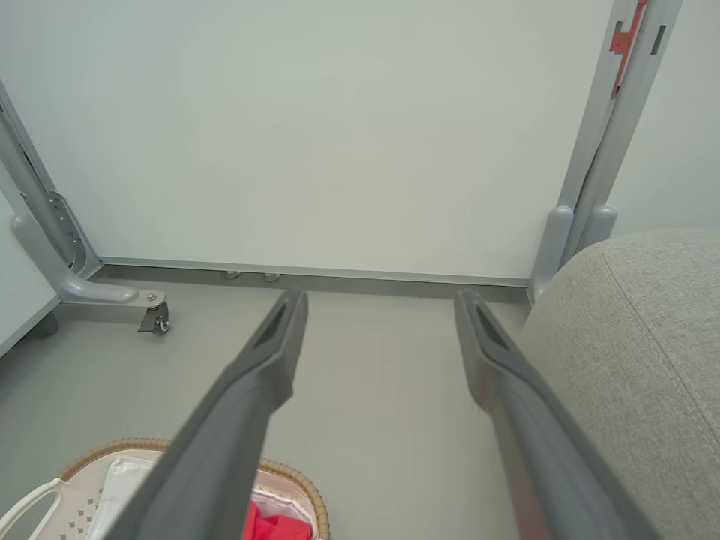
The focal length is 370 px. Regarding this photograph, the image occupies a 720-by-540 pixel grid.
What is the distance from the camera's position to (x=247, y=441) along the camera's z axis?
2.83 inches

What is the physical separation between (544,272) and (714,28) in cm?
40.8

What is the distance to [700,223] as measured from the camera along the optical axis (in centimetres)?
59.5

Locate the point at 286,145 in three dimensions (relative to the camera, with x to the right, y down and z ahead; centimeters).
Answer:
(-12.0, -20.5, 60.9)

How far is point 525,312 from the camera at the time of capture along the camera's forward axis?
0.738 meters

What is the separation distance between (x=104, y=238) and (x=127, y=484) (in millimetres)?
570

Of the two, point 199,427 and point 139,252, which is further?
point 139,252

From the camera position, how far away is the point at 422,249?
0.694 metres

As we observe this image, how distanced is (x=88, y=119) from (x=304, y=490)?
0.684 meters

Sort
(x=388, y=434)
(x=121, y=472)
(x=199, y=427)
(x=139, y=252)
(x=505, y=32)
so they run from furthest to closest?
(x=139, y=252), (x=388, y=434), (x=505, y=32), (x=121, y=472), (x=199, y=427)

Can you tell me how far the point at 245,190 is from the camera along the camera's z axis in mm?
672

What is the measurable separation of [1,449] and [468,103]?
2.915 feet

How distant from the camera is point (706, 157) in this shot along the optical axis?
532 millimetres

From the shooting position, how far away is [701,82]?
1.553ft

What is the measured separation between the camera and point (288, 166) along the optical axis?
0.631 metres

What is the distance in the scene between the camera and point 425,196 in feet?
2.070

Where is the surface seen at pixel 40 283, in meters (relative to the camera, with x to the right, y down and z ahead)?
(-0.592, 0.026, 0.677)

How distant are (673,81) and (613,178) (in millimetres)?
149

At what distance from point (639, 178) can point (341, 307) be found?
57.1cm

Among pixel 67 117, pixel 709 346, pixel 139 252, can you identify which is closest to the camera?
pixel 709 346

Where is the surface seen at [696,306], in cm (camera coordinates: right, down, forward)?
(25.1, 2.7, 26.3)

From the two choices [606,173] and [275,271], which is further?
[275,271]

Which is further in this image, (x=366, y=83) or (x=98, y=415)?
(x=98, y=415)
